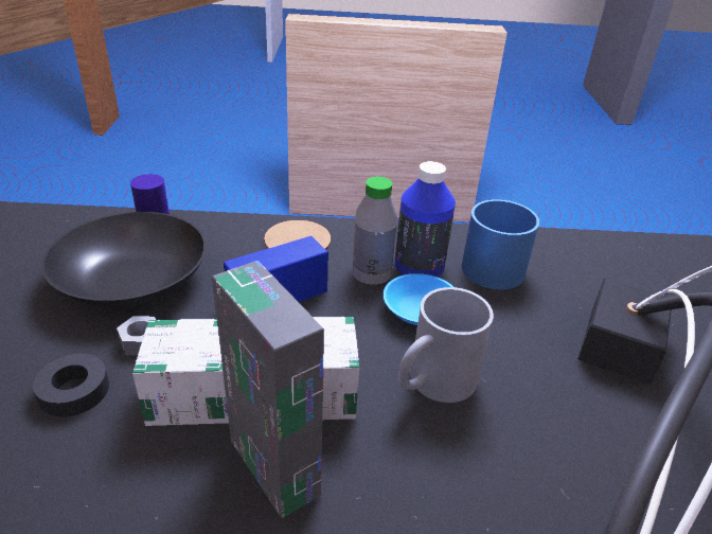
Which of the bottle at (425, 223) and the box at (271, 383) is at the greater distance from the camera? the bottle
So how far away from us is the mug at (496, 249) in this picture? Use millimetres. 703 millimeters
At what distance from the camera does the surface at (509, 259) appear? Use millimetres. 708 millimeters
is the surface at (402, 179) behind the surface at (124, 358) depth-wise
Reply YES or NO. YES
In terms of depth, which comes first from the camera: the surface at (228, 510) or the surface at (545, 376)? the surface at (228, 510)
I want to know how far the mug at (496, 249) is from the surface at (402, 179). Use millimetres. 1461 millimeters
